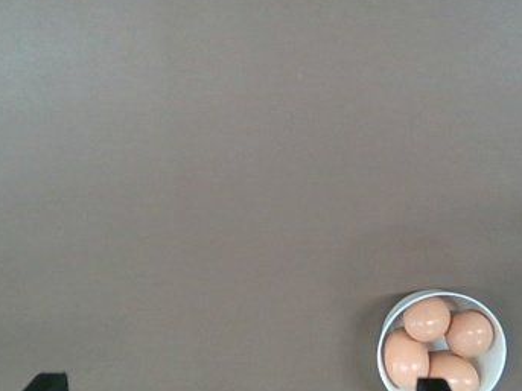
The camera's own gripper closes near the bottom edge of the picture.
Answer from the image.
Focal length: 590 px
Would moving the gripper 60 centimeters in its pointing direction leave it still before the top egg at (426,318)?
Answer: Nope
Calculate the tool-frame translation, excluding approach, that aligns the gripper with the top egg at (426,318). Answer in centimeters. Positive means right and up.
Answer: [14.2, -11.3]
